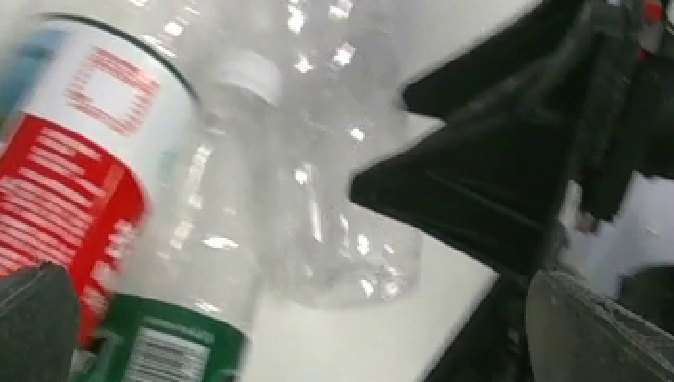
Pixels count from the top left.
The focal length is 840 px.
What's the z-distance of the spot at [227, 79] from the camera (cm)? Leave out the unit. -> 32.9
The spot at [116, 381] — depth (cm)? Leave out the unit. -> 26.8
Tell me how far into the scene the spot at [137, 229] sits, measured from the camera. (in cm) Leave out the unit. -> 26.6
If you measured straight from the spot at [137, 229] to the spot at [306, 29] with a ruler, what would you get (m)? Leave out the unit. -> 0.185
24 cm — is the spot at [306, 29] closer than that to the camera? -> no
